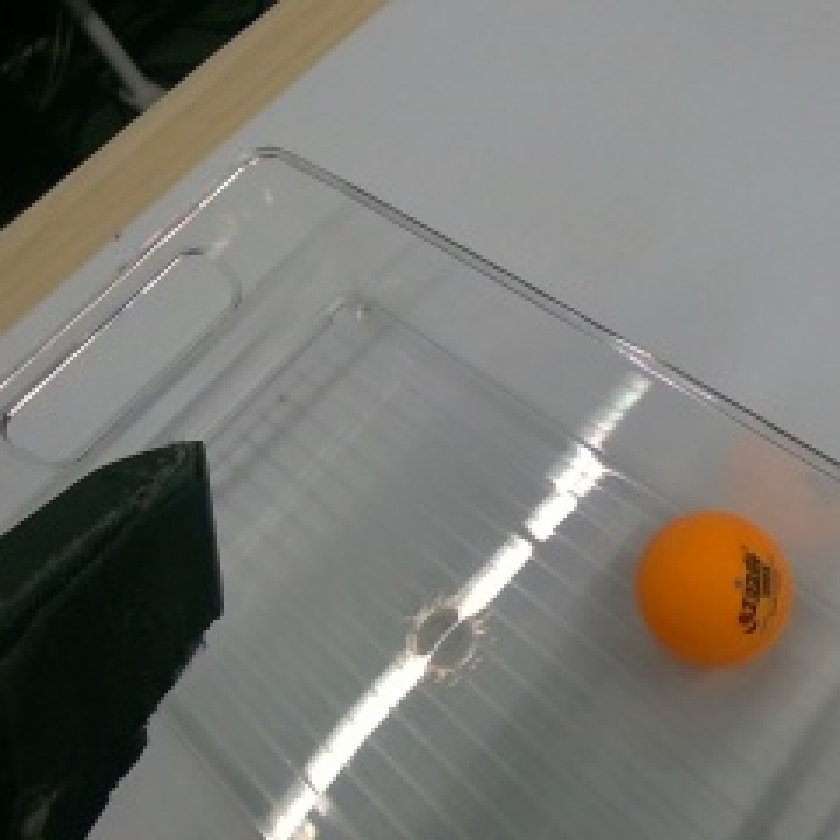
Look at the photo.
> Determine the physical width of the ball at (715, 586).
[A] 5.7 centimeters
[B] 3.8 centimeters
[B] 3.8 centimeters
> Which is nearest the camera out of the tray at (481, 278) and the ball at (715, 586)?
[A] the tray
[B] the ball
[B] the ball
